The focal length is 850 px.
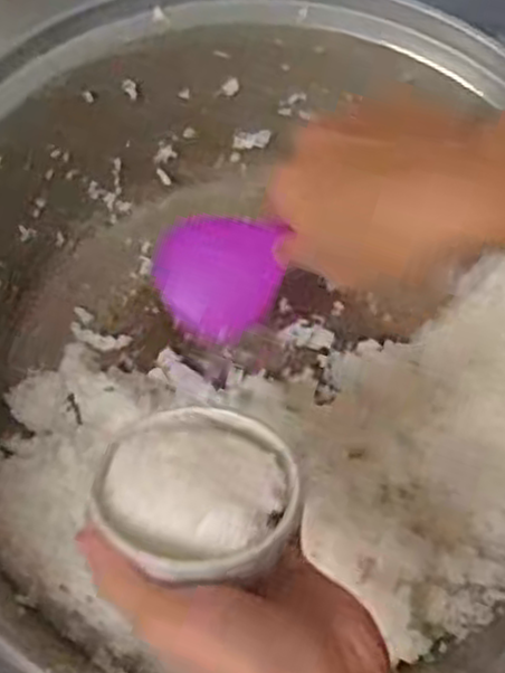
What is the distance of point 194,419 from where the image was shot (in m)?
0.396

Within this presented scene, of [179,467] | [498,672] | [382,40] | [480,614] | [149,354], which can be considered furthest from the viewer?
[149,354]

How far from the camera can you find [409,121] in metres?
0.356

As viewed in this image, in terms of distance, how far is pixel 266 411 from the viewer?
1.938 feet

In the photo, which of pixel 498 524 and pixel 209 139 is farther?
pixel 209 139

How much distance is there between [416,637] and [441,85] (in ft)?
1.163

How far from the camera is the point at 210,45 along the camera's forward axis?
58.2 centimetres

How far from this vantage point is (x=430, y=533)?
0.551 m

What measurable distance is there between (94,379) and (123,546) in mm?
300

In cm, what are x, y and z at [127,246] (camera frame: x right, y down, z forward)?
(-10.0, -7.2, 68.1)

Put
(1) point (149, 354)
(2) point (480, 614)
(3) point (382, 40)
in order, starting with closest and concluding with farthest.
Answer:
(2) point (480, 614), (3) point (382, 40), (1) point (149, 354)

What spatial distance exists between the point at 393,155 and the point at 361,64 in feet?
0.888

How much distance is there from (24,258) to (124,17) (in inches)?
7.70

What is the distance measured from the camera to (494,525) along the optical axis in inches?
21.89

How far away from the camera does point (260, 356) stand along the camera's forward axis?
660 millimetres

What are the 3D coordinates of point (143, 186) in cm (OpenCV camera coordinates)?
(-8.8, -12.1, 68.5)

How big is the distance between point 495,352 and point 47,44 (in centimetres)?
36.8

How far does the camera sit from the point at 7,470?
0.581 metres

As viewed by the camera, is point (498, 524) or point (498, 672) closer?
point (498, 672)

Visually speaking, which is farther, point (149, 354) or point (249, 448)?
point (149, 354)

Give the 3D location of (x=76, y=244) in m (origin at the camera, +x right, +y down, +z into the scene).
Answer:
(-0.138, -0.072, 0.664)

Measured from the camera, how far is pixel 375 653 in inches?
13.13
